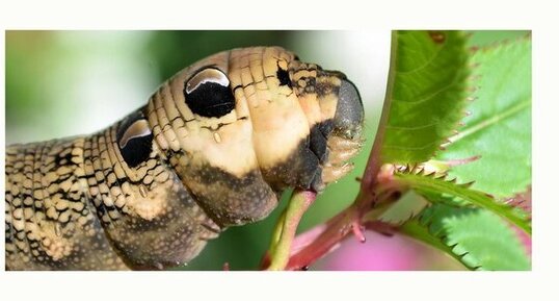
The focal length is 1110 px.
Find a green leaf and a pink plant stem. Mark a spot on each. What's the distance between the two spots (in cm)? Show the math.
Green leaf: at (498, 123), depth ≈ 10.6 cm
Pink plant stem: at (290, 228), depth ≈ 9.3 cm
Offset in the image plane ≈ 2.2 cm
Depth offset = 10.6 − 9.3 = 1.3 cm
Straight-line distance = √(offset in the image plane² + depth offset²) = √(2.2² + 1.3²) = 2.6 cm
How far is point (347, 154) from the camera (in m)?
0.100
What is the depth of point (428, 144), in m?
0.094
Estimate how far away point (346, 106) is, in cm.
10.0
